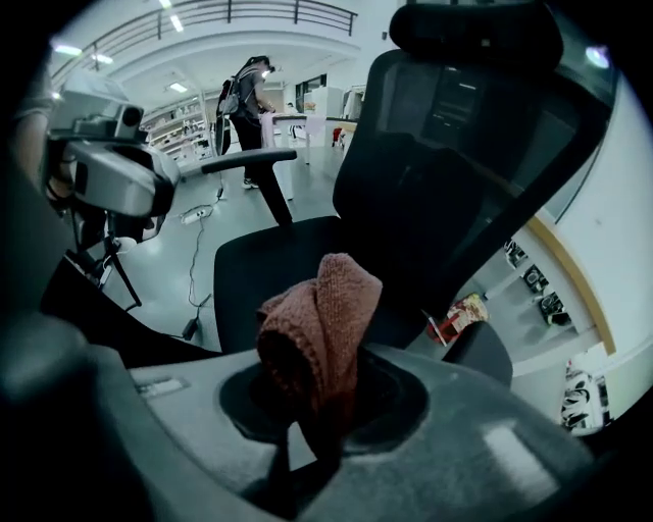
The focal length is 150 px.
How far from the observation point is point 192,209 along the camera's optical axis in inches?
52.60

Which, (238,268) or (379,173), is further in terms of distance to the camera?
(238,268)

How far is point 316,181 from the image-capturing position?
1.798 m

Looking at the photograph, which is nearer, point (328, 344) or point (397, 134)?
point (328, 344)

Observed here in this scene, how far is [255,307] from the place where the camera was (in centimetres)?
33.2

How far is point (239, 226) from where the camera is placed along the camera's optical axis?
46.17 inches

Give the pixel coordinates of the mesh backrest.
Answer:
(460, 153)

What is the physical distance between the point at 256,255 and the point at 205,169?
0.847 ft

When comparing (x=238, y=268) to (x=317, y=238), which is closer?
(x=238, y=268)

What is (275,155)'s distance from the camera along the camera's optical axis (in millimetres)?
333

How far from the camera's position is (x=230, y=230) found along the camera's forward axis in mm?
1137

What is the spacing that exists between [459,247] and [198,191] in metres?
2.612

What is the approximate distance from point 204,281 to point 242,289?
75.6 cm

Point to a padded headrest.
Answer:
[475, 31]

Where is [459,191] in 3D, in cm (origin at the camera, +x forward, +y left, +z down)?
(20.2, -22.5, -12.3)

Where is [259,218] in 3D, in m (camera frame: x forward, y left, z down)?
(1.255, 0.592, -0.387)

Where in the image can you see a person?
(249,92)

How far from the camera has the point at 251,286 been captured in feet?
1.187

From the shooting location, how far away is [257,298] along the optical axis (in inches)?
13.59

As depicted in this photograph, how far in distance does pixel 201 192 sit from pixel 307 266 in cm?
221.0
